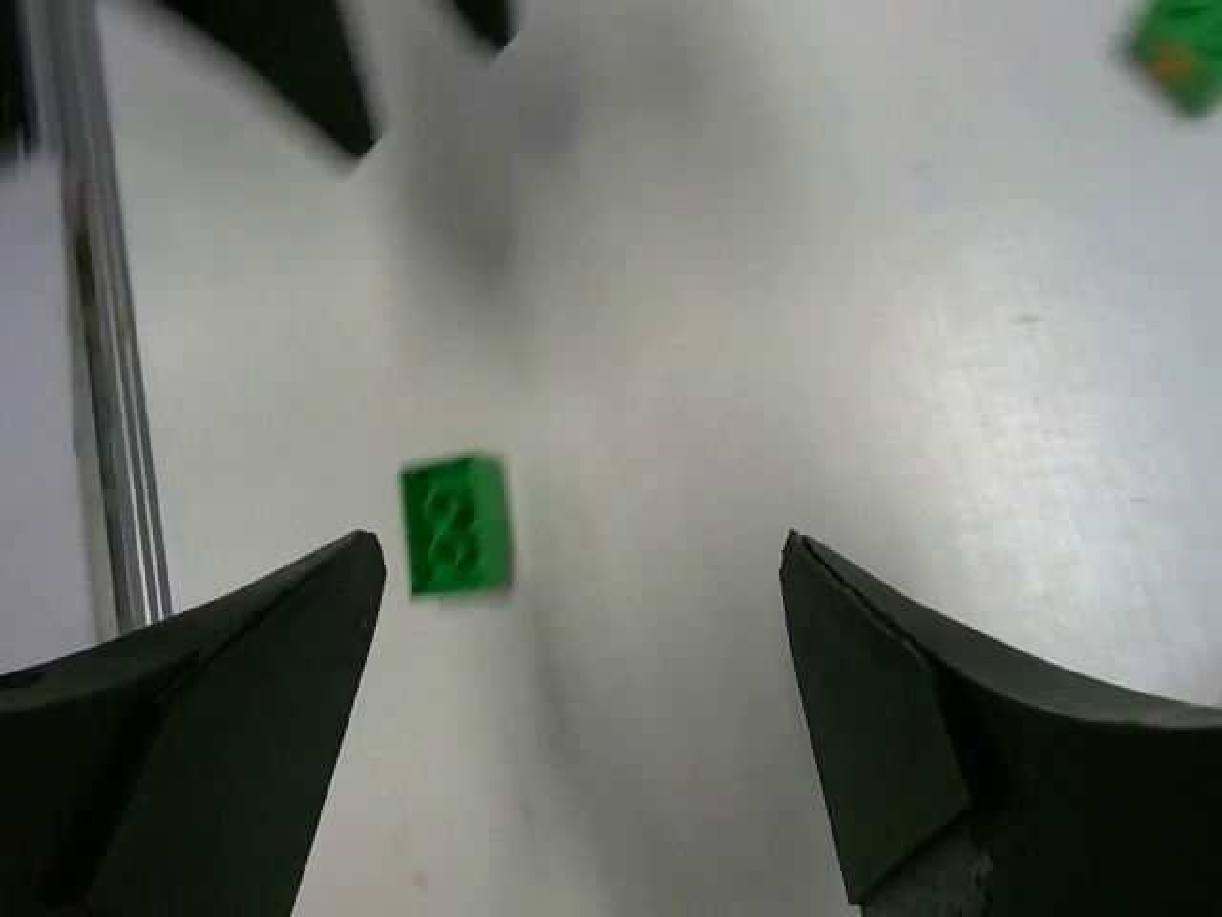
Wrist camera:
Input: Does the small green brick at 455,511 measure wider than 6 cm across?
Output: no
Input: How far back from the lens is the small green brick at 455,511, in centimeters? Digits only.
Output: 26.1
